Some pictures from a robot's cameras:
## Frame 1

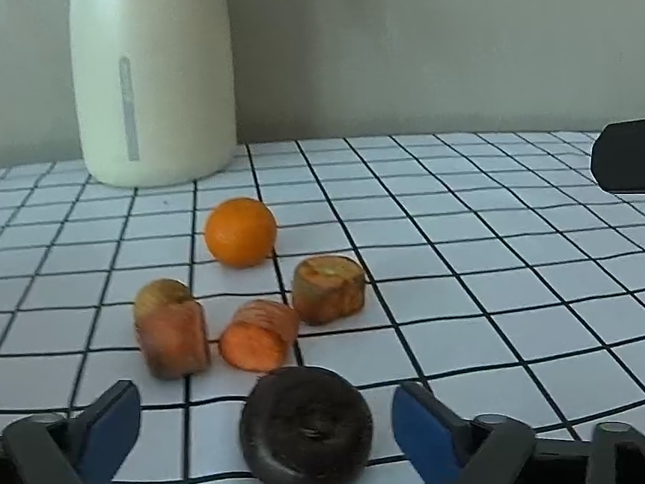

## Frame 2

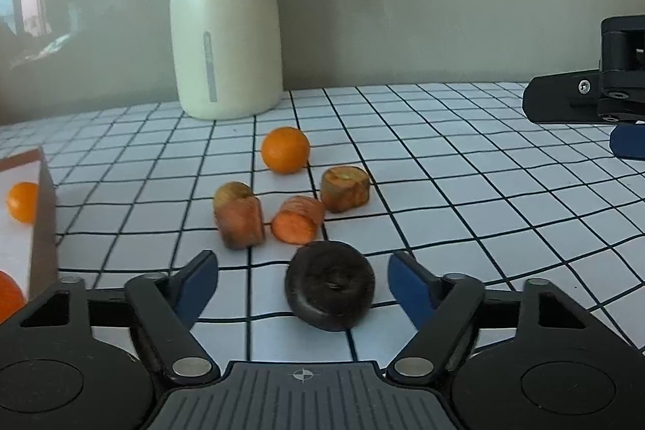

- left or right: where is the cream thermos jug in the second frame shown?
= left
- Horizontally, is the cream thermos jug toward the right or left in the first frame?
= left
